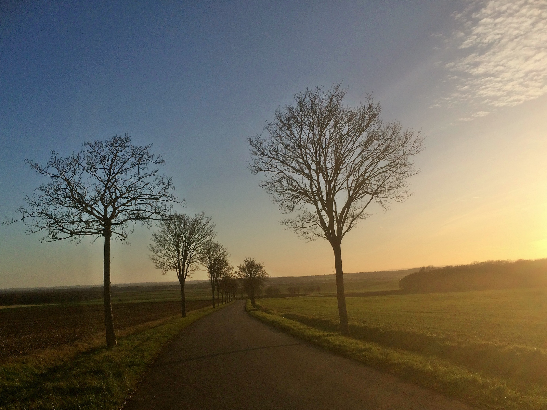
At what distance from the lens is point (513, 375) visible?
890cm

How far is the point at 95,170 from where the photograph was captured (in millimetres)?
14751

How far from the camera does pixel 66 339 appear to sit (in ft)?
78.6

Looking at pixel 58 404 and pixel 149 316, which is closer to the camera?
pixel 58 404

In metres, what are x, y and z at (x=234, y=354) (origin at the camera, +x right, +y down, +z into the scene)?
(-1.43, 5.56, 13.13)

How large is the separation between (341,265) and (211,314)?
29.1m

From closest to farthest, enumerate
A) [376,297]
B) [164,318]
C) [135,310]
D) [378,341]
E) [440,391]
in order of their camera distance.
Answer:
[440,391], [378,341], [164,318], [135,310], [376,297]

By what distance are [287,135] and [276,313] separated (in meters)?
23.8

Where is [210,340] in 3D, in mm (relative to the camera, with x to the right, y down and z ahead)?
(-3160, 6803, 17788)

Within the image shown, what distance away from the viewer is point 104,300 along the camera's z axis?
48.9 ft

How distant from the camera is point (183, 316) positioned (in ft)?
120

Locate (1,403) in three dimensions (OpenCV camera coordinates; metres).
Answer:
(-5.85, 4.28, 7.79)

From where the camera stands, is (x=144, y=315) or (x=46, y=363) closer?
(x=46, y=363)

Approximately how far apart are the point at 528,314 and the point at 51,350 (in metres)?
32.0

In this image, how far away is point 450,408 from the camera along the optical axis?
628 cm

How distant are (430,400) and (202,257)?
3546 centimetres

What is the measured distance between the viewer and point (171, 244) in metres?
37.2

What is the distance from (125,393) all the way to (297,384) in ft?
13.1

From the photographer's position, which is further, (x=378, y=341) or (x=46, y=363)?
(x=378, y=341)

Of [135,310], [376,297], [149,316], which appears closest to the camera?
[149,316]

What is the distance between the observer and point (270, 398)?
728 centimetres

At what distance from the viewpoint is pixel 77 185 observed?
47.1 feet

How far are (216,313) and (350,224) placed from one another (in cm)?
2919
